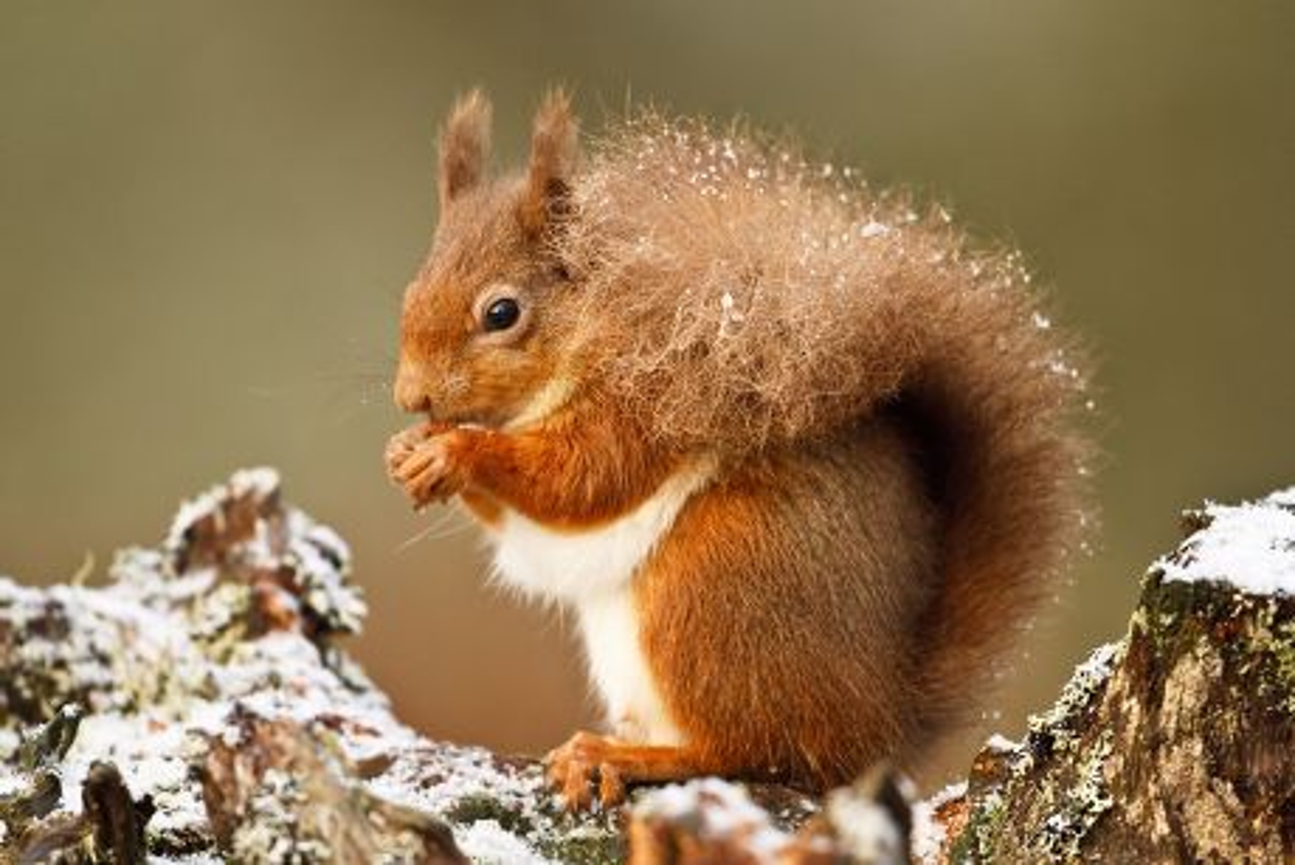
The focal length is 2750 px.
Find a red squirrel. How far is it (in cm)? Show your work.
Location: (741, 443)
Edge pixels: (443, 145), (983, 686)
Apparent span = √((983 - 443)² + (686 - 145)²) = 764 px
Real span ≈ 18.0 cm
Depth = focal length × real span / apparent span = 2750 × 18.0 / 764 = 64.8 cm
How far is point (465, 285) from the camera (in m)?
0.670
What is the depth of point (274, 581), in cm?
77.7
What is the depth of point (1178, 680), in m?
0.506
